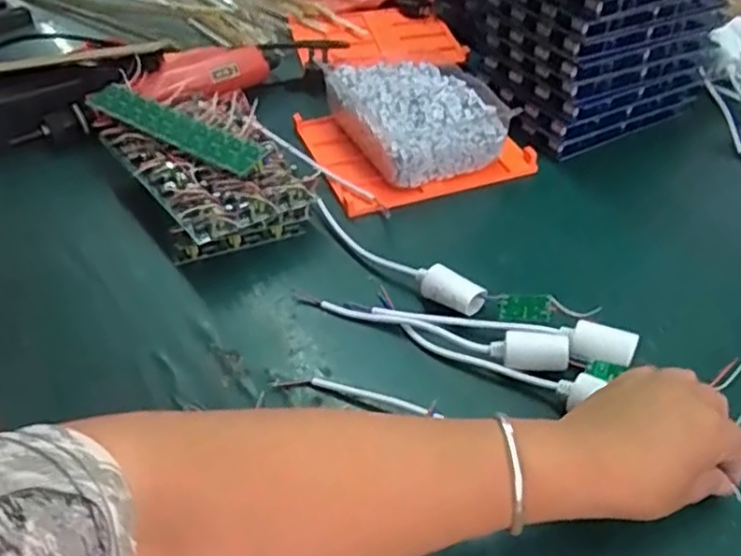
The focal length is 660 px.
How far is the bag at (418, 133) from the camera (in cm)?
64.2
